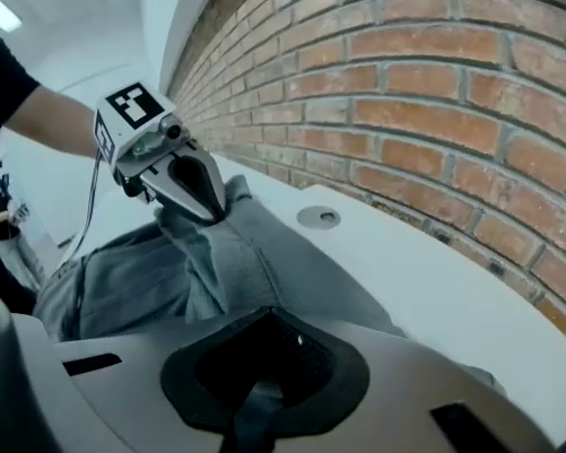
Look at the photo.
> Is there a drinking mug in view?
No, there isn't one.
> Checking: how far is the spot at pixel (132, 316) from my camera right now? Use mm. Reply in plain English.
The photo places the spot at pixel (132, 316) at a depth of 127mm.
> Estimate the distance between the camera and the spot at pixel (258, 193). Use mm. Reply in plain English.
As far as I can tell, the spot at pixel (258, 193) is 355mm from the camera.
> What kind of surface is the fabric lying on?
It is lying on a smooth white tabletop.
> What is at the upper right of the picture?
A brick wall
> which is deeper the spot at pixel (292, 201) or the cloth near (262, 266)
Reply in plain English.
When the spot at pixel (292, 201) and the cloth near (262, 266) are compared by camera distance, the farther is the spot at pixel (292, 201).
